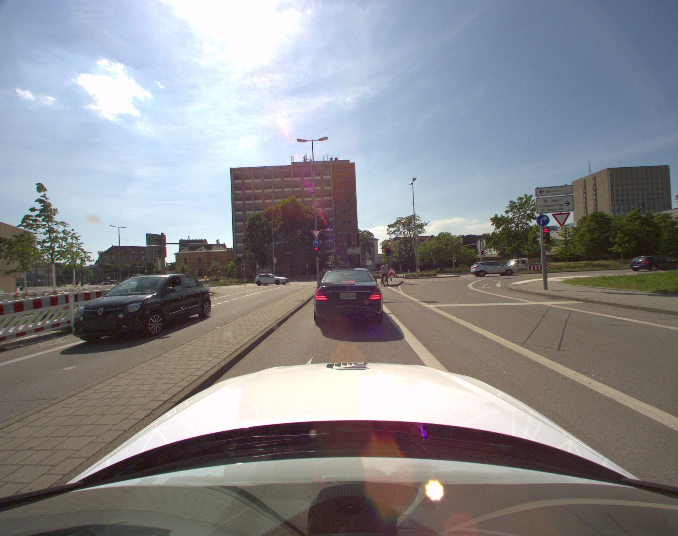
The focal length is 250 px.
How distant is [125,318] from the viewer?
6360 mm

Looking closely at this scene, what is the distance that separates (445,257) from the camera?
167 ft

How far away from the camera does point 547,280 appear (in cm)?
1765

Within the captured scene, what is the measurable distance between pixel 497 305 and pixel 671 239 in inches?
2905

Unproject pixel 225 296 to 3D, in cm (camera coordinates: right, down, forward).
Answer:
(-771, 196, 1652)

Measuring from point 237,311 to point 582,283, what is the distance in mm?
17293

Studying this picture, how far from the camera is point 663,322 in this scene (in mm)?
6278

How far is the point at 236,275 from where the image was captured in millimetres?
74625

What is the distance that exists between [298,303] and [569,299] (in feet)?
36.6

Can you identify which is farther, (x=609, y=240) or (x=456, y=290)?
(x=609, y=240)

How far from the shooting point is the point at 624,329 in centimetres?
566

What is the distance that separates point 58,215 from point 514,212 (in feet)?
220

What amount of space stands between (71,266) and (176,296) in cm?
2353

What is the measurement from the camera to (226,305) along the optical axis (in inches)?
469

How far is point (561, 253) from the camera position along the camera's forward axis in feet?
203

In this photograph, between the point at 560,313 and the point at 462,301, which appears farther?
the point at 462,301

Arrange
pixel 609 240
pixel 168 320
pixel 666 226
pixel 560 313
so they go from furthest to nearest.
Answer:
1. pixel 666 226
2. pixel 609 240
3. pixel 560 313
4. pixel 168 320

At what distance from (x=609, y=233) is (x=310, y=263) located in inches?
2441

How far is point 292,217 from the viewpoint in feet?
195

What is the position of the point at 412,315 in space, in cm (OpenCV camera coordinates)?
(209, 148, 777)

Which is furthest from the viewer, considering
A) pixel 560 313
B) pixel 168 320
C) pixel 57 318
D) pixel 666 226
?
pixel 666 226

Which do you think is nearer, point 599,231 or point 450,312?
point 450,312

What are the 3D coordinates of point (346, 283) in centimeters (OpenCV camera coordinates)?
(8, 41, 620)
